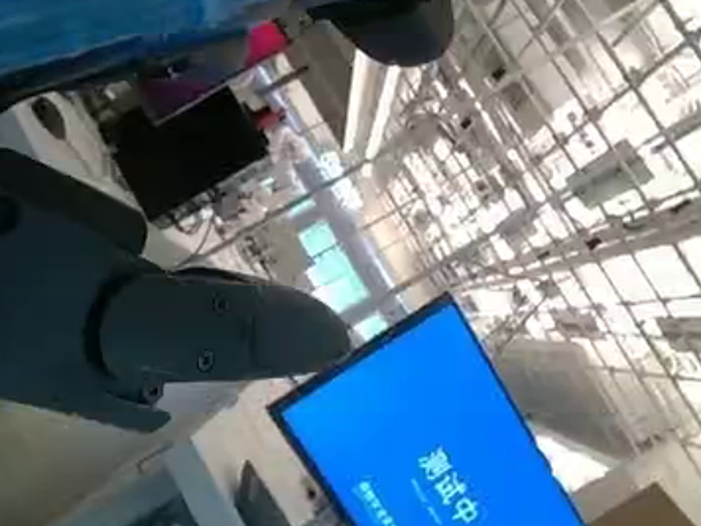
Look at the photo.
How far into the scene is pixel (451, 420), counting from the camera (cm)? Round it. 124
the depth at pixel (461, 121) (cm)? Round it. 559
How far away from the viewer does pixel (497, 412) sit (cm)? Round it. 126
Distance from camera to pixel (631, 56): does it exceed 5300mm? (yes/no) No.
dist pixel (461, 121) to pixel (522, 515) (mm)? 4563
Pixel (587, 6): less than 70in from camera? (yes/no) No.
